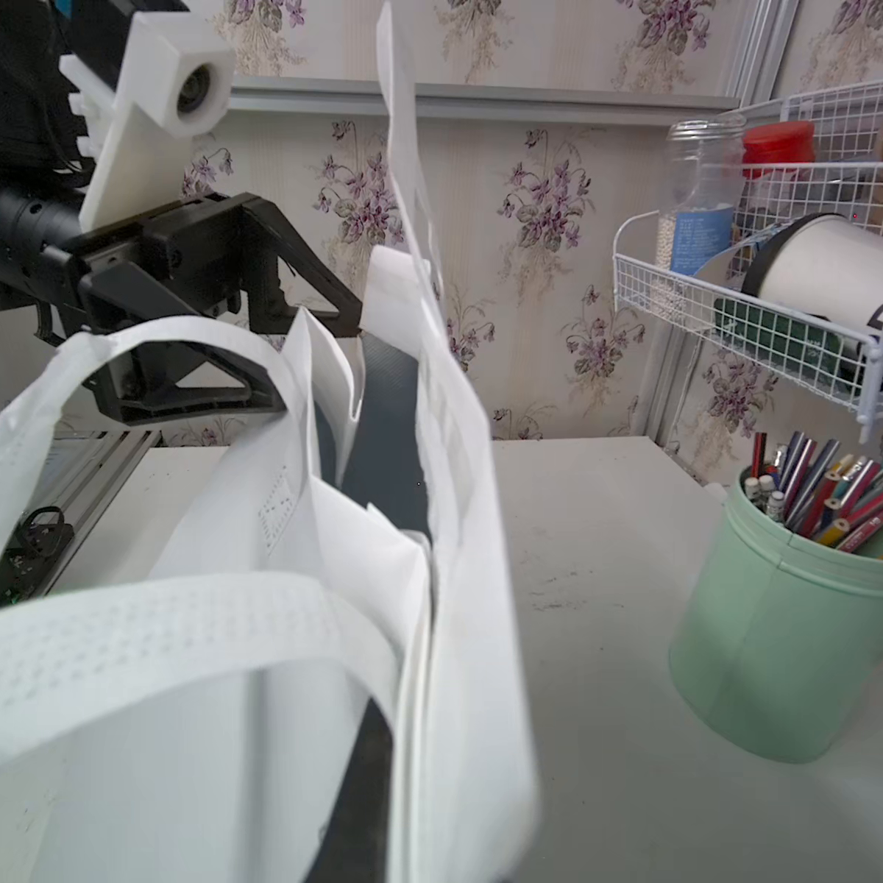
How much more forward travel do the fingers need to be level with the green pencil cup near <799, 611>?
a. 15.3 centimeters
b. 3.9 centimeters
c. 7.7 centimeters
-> a.
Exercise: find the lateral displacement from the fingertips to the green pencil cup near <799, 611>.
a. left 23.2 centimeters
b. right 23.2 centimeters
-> b.
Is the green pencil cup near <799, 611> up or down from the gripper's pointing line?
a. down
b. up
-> a.
